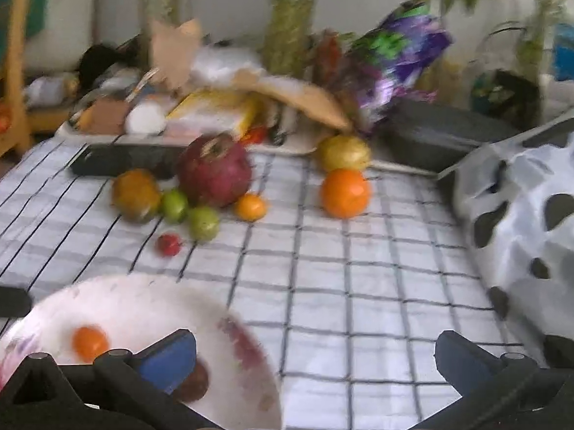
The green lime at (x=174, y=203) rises 2.2 cm from the table.
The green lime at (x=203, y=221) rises 2.3 cm from the table.
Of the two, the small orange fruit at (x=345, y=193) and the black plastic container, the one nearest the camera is the small orange fruit.
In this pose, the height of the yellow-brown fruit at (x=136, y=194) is 3.6 cm.
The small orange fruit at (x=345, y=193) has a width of 5.0 cm.
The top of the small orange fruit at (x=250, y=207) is 2.1 cm above the table.
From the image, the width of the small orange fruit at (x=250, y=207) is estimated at 2.8 cm.
